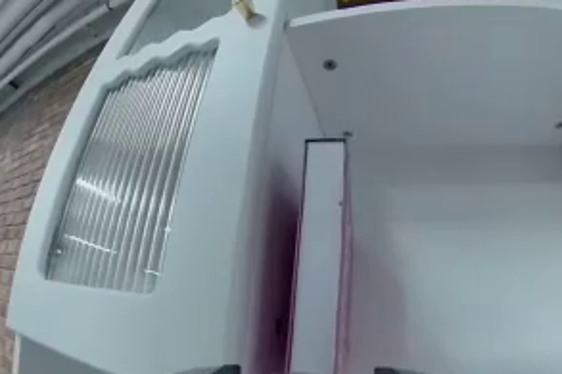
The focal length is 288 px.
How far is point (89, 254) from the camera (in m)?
0.222
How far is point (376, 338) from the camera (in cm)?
36.4
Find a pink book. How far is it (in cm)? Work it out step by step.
Pixel: (319, 259)
Endpoints: (295, 259), (347, 263)
Apparent size = sqrt((347 - 295)**2 + (263 - 259)**2) = 52 px
Actual size ~ 3.1 cm
Depth = focal length * actual size / apparent size = 288 * 3.1 / 52 = 17.2 cm
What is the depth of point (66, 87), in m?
1.114
